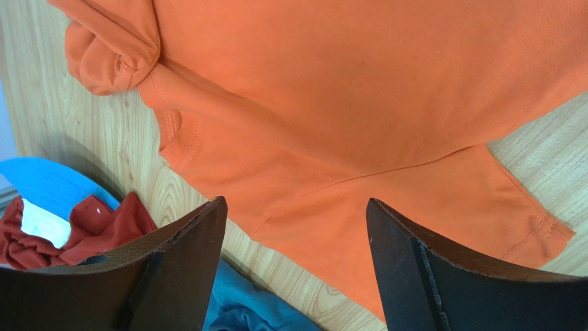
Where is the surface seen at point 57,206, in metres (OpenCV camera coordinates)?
(-0.287, 0.045, 0.351)

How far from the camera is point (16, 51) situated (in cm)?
37.5

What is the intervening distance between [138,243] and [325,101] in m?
0.158

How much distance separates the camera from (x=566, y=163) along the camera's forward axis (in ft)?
0.532

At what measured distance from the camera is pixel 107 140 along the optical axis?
36.1 centimetres

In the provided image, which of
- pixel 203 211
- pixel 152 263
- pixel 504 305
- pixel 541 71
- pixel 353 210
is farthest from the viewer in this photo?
pixel 353 210

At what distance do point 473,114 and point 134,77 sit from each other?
0.829 feet

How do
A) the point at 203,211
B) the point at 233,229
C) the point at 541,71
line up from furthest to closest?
the point at 233,229, the point at 541,71, the point at 203,211

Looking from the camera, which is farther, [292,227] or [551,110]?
[292,227]

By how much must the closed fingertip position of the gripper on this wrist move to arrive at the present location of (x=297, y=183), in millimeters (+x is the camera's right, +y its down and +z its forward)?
(1, -7, 102)

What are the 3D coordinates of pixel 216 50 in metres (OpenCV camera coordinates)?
(-0.065, -0.095, 0.238)

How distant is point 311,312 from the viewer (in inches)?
12.13

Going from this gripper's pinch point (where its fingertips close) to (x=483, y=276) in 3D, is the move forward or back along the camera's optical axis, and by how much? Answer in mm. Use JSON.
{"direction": "back", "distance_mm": 93}

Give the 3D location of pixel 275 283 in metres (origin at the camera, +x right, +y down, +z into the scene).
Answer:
(-0.024, 0.122, 0.317)

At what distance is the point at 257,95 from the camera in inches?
9.31

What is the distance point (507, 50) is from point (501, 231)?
0.110 metres

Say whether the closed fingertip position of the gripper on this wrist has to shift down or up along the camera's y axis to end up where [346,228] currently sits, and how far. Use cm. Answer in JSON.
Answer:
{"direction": "down", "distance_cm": 3.1}

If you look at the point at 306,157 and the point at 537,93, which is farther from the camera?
the point at 306,157

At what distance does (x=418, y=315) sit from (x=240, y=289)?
260mm

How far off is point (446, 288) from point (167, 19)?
27.7 centimetres

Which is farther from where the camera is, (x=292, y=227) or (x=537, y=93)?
(x=292, y=227)

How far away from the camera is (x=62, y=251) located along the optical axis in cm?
37.9

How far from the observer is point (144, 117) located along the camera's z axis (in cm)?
31.1

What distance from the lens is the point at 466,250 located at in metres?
0.086

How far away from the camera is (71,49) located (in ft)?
0.862

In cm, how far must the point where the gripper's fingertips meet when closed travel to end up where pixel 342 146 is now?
8.5

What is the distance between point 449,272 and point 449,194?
0.145m
